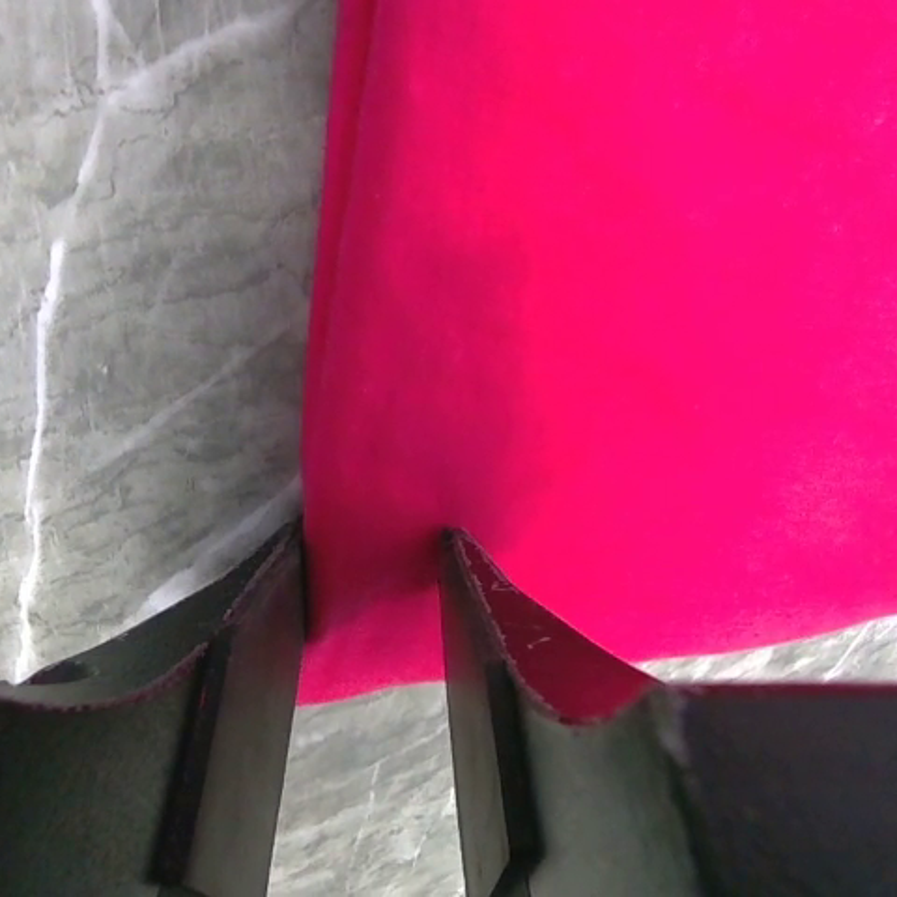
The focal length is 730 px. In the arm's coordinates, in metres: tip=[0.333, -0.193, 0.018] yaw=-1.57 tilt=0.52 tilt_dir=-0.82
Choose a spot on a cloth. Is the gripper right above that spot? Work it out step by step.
Cloth: at (658, 298)
Spot straight below the gripper: (371, 540)
Gap right in the picture ≈ 0.060 m
Gap up in the picture ≈ 0.045 m
Picture right, in the arm's axes = (cos(yaw), sin(yaw)) = (cos(-1.57), sin(-1.57)) = (0.001, -1.000)
Picture up, in the arm's axes = (-sin(yaw), cos(yaw)) = (1.000, 0.001)
Move = gap right × picture right + gap up × picture up = 0.060 × (0.001, -1.000) + 0.045 × (1.000, 0.001) = (0.045, -0.060) m
Goal = tip + move = (0.333, -0.193) + (0.045, -0.060) = (0.378, -0.253) m
Length of the move = √(0.045² + (-0.060)²) = 0.075 m
Lined up (within 0.02 m)? 0.075 ≥ 0.02, so no
